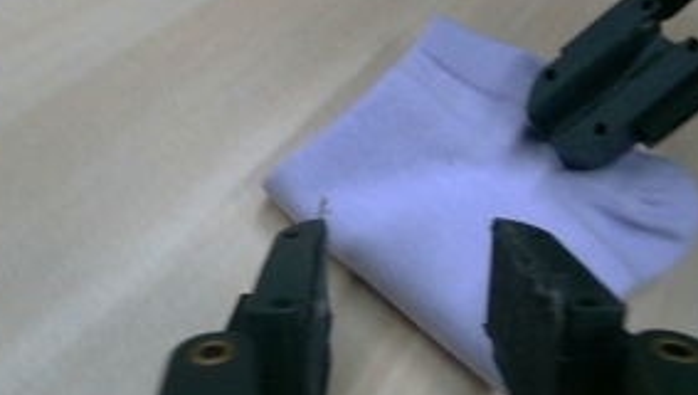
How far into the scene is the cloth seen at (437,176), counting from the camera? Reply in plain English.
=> Around 13.7 centimeters.
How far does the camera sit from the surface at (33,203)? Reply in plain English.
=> The camera is 12.8 centimeters from the surface at (33,203).
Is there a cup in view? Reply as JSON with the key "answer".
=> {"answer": "no"}
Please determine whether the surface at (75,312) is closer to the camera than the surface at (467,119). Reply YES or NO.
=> YES
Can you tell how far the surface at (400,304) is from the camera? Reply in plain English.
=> I'd estimate 13.1 centimeters.
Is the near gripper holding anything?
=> No, its jaws are open with nothing clearly gripped between them.
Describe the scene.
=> A lavender sock-like fabric item lies on a pale, wood-like surface. Two dark gripper jaws are open at the bottom of the view, and another dark gripper reaches in from the upper right, touching the fabric.
